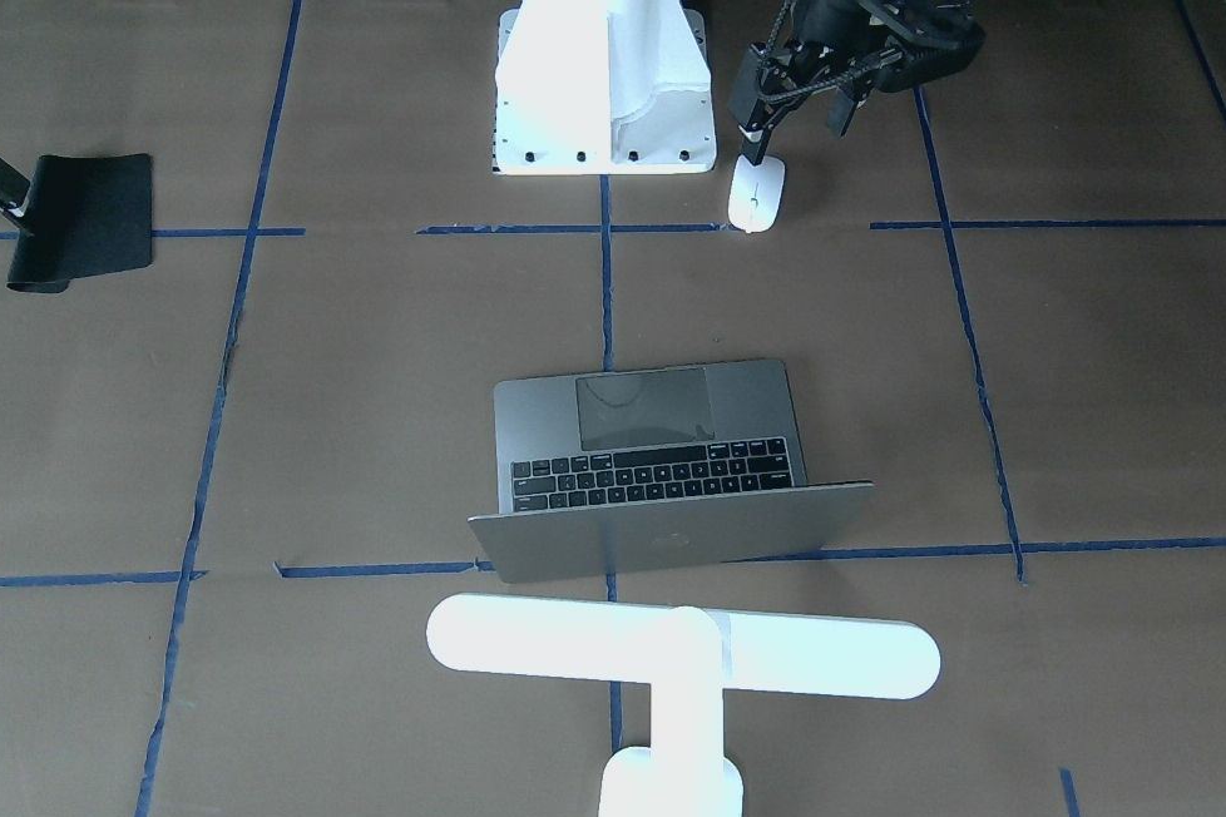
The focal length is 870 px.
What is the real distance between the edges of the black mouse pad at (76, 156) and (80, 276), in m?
0.159
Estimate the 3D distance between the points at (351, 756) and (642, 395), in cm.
43.5
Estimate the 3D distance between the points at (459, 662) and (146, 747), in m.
0.471
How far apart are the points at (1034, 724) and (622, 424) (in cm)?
48.1
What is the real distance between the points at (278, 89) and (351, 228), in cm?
24.2
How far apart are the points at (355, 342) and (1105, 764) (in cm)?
84.1
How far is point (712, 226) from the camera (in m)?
1.007
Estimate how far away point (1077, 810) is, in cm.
76.0
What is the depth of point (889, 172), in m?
1.058
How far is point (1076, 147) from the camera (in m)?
1.078
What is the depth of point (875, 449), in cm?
89.7
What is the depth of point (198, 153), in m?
1.017
